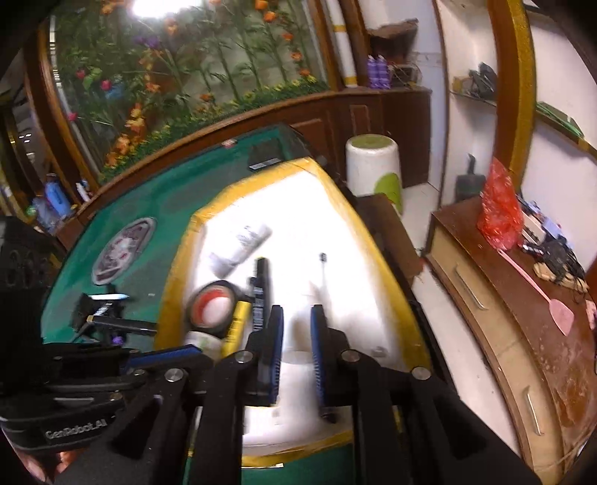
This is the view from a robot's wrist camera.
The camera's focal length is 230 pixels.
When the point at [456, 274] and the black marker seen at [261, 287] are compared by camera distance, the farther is the point at [456, 274].
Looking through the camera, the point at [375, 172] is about 1064 millimetres away.
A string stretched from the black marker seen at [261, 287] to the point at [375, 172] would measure 1051 millimetres.
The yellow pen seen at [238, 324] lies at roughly 180 millimetres from the camera.
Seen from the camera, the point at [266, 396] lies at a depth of 64 millimetres.
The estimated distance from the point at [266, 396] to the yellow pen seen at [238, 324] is 124 millimetres.
